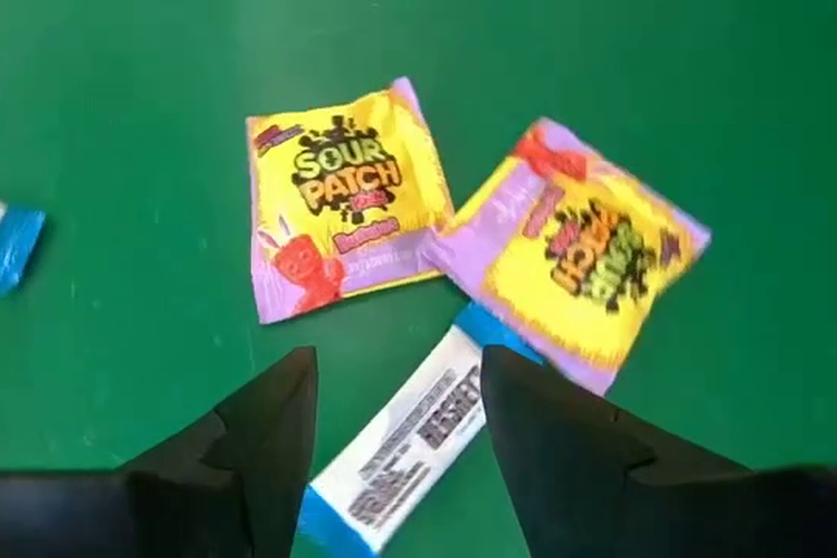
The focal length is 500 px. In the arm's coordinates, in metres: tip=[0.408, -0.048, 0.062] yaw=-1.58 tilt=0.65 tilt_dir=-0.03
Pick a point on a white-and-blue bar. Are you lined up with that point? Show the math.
White-and-blue bar: at (405, 444)
Spot straight below the gripper: (388, 395)
Error right in the image ≈ 0.005 m
Error up in the image ≈ -0.016 m
Image right, in the arm's axes = (cos(yaw), sin(yaw)) = (cos(-1.58), sin(-1.58)) = (-0.009, -1.000)
Image up, in the arm's axes = (-sin(yaw), cos(yaw)) = (1.000, -0.009)
Move = error right × image right + error up × image up = 0.005 × (-0.009, -1.000) + (-0.016) × (1.000, -0.009) = (-0.016, -0.005) m
Goal = tip + move = (0.408, -0.048) + (-0.016, -0.005) = (0.392, -0.053) m
Distance to move = √((-0.016)² + (-0.005)²) = 0.017 m
Lined up (within 0.02 m)? 0.017 < 0.02, so yes
